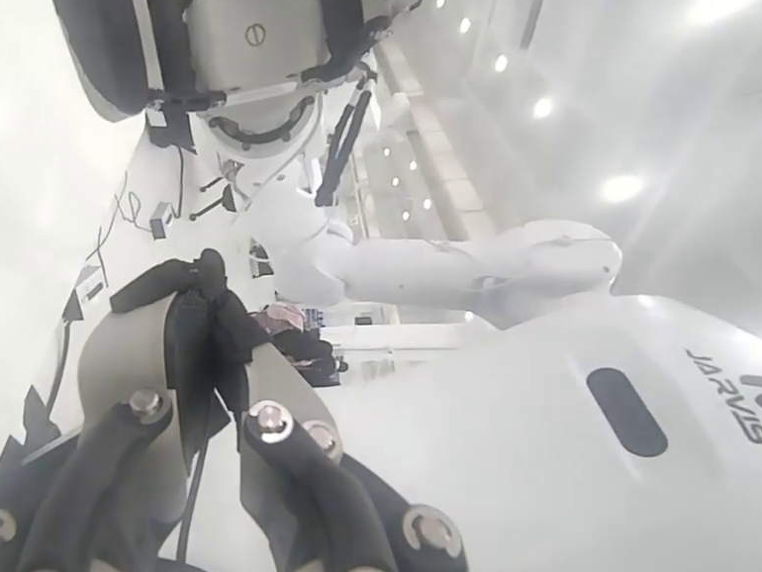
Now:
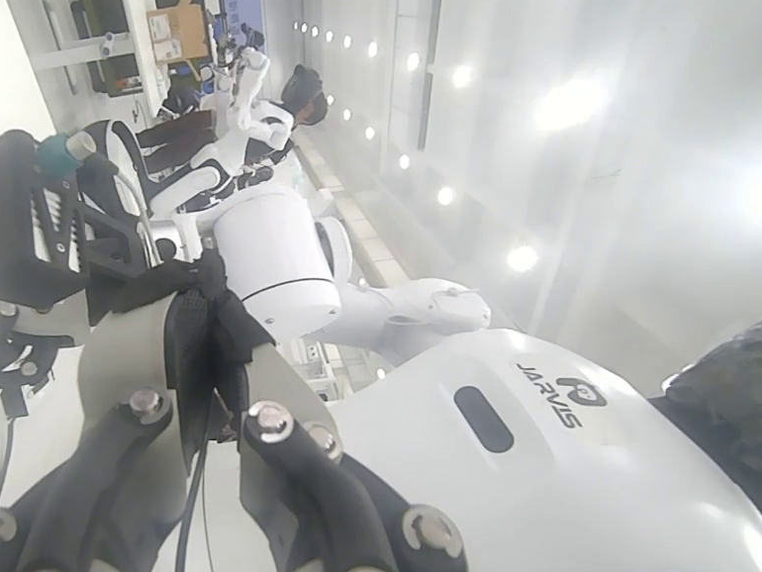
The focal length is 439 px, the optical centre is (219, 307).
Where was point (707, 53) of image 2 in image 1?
out of view
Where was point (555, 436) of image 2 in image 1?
[733, 450]
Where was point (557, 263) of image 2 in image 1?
[663, 194]
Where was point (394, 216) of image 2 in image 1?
[476, 130]
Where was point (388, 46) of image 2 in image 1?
out of view
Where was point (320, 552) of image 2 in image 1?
on the gripper
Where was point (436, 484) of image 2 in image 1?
[551, 479]
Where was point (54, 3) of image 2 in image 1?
out of view
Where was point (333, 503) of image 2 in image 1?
on the gripper
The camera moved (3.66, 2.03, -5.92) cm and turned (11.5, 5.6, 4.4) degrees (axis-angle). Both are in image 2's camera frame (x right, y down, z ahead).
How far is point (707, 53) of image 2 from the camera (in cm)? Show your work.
Same point in image 1: out of view, so can't triangulate
Estimated depth: about 302.1 cm
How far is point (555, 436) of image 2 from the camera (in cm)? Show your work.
Same point in image 1: (733, 450)
Lens distortion: small
With the camera's turn undone = (733, 450) rotated by (-11.5, -5.6, -4.4) degrees = (686, 495)
Disparity in x = 686 - 555 = 131 px
Pixels from centre = 686 - 219 = 467 px
Depth = (focal length * move right - pixels from centre * move ahead) / disparity = (439 * 3.66 - 467 * (-5.92)) / 131 = (1606.74 - (-2764.64)) / 131 = 4371.38 / 131 = 33.4 cm
